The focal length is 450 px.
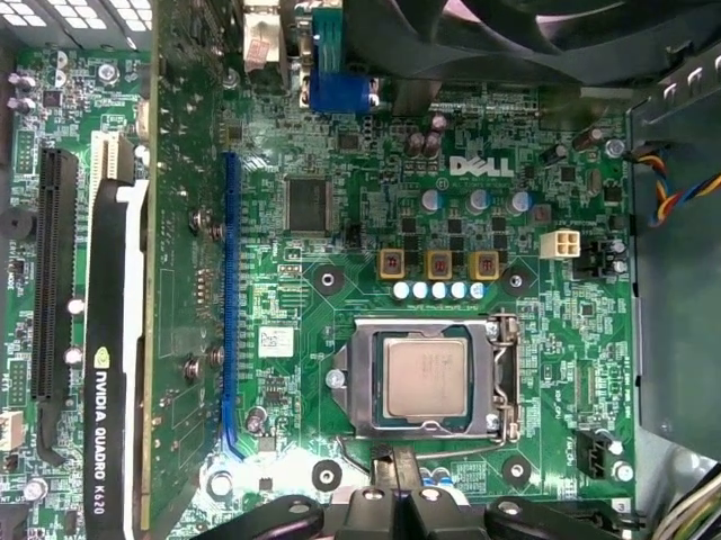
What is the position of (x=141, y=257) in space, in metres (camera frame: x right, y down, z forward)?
(-0.049, -0.004, 0.099)

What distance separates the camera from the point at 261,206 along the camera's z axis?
173 millimetres

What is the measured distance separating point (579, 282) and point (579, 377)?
0.126 feet

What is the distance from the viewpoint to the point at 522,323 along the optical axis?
179mm

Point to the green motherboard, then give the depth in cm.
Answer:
[371,169], 17.7 cm

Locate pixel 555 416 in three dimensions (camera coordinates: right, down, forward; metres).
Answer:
(0.079, 0.057, 0.178)

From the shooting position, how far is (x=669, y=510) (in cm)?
18.8

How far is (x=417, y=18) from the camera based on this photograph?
112mm

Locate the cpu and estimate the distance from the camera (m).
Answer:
[425, 379], 0.169 m

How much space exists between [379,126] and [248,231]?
2.62 inches

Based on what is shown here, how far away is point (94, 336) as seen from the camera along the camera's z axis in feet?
0.323

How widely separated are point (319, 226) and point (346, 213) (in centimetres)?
1.2

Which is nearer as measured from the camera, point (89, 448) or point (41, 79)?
point (89, 448)

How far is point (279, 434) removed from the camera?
6.66 inches

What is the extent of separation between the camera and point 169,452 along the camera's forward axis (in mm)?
107

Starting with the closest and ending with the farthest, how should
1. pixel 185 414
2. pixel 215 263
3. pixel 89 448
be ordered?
pixel 89 448, pixel 185 414, pixel 215 263

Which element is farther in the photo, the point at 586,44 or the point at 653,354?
the point at 653,354

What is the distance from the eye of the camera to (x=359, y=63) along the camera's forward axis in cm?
11.8

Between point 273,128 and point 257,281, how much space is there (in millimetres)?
61
